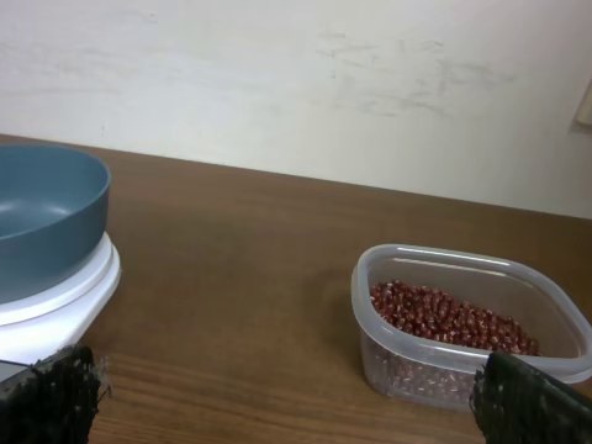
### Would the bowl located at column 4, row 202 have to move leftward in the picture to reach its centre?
No

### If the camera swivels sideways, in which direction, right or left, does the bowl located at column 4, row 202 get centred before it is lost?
Left

